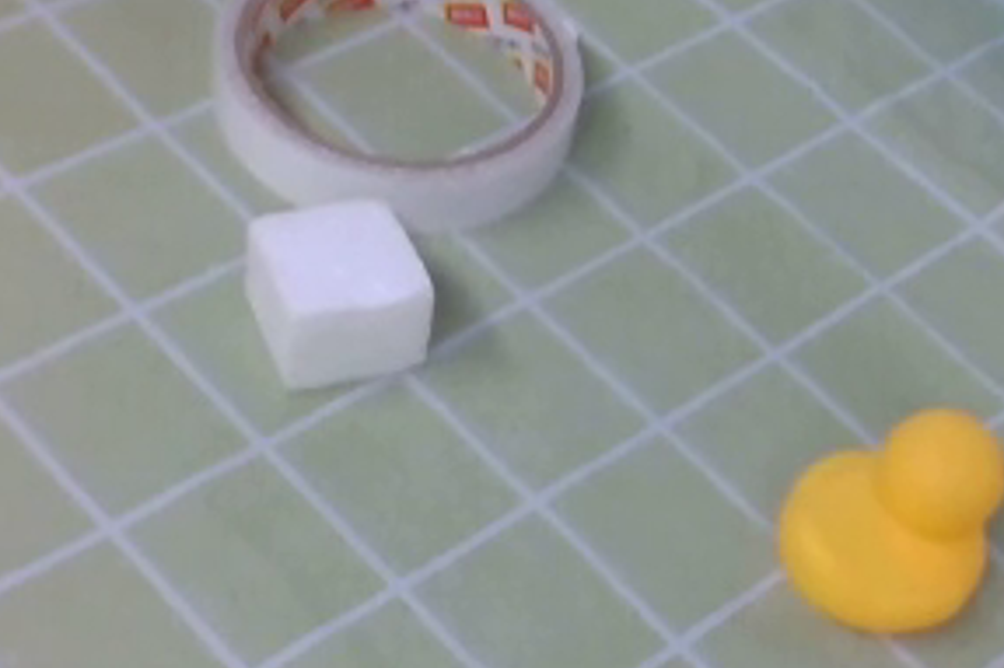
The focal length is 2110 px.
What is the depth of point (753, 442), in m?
0.506
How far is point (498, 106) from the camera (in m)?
0.559
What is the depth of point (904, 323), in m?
0.541
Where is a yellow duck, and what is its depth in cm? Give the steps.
Position in the image: (886, 522)
Edges: (868, 452), (945, 621)
Size in the image = sqrt((945 - 868)**2 + (621 - 452)**2) = 186 px
Real size ~ 4.2 cm
Depth = focal length * real size / size in the image = 2110 * 4.2 / 186 = 47.6 cm
